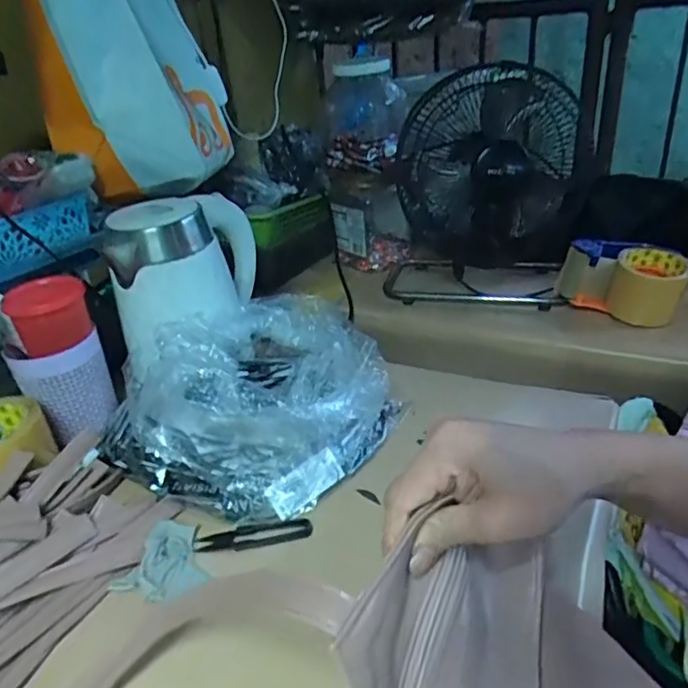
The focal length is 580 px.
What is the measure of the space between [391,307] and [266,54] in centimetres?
56.0

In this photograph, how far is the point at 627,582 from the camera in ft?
1.730

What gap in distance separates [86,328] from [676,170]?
2.160 meters

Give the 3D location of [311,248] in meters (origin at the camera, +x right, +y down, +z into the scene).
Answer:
(-0.067, -0.195, 1.179)

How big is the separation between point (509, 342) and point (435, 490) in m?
0.562

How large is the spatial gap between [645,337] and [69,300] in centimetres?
70.7

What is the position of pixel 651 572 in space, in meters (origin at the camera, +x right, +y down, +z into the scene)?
(0.270, 0.200, 0.506)

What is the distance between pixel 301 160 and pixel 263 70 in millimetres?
215

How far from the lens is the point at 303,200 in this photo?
3.358 feet

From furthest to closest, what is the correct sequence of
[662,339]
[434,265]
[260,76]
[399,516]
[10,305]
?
[260,76], [434,265], [662,339], [10,305], [399,516]

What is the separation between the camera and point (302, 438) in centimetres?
49.3

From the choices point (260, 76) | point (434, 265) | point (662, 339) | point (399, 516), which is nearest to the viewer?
point (399, 516)

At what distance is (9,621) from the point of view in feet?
1.384

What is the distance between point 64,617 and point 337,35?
3.736 ft

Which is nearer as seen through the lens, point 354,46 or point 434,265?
point 434,265

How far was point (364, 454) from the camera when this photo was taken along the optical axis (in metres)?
0.564

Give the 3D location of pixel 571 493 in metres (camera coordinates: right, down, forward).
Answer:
(0.118, 0.078, 0.301)

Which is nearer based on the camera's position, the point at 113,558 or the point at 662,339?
the point at 113,558

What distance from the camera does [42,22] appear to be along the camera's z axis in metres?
0.638

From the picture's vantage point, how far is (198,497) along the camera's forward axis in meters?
0.526

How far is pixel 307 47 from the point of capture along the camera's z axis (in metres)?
1.218

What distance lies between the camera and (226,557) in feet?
1.582

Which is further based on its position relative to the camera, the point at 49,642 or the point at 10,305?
the point at 10,305
